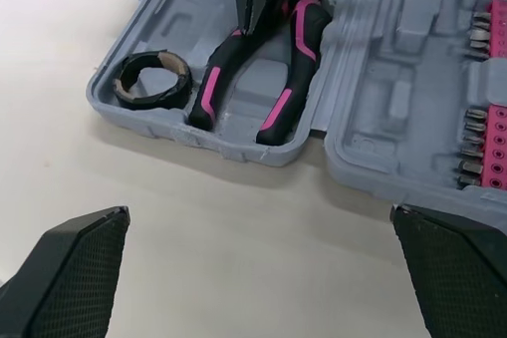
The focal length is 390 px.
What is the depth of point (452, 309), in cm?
7.6
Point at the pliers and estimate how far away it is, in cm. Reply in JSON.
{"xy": [262, 18], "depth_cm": 22.3}
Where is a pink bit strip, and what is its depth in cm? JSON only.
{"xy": [286, 93], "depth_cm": 20.4}
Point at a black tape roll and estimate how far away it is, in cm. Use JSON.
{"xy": [175, 98], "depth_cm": 21.8}
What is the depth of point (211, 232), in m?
0.192
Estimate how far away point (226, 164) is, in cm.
20.9
